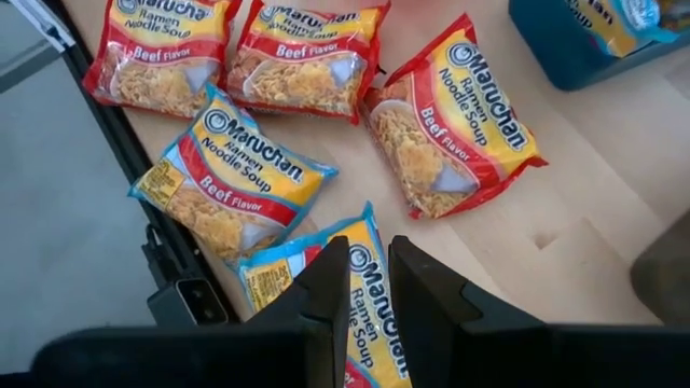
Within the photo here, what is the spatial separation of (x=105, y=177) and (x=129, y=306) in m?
0.48

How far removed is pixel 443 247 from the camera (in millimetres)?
295

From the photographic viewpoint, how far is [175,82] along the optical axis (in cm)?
31.0

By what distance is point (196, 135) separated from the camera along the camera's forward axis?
0.944 feet

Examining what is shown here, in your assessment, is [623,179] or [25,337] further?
[25,337]

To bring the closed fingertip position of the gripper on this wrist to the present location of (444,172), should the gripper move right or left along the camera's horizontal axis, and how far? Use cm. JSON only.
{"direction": "right", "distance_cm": 6.5}

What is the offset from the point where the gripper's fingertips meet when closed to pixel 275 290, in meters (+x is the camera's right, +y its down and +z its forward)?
(-0.061, 0.052, 0.147)

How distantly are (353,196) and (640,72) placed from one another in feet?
0.93

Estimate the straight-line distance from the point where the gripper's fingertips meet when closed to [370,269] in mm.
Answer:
156

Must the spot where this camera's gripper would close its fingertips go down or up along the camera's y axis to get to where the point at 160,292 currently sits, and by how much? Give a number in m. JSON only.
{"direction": "down", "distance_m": 0.052}

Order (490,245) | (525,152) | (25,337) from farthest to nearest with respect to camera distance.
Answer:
(25,337) → (490,245) → (525,152)

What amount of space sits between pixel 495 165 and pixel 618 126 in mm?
140

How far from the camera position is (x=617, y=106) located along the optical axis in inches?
12.15

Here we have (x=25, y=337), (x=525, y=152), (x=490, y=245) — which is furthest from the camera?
(x=25, y=337)

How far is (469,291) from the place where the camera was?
0.231 feet

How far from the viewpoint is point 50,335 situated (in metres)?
1.18

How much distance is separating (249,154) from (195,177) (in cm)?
4.6

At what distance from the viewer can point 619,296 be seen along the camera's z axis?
10.84 inches

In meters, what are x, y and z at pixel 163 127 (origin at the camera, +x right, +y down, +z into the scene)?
(-0.178, -0.066, 0.344)

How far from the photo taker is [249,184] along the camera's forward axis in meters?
0.28

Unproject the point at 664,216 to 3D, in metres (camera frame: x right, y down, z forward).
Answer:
(0.263, 0.018, 0.285)

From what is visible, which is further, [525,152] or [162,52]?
[162,52]

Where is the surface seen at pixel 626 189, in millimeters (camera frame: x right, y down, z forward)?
(238, -5, 293)

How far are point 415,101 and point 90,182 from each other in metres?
1.42

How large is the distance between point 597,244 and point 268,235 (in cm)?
26.9

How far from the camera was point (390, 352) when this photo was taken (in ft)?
0.81
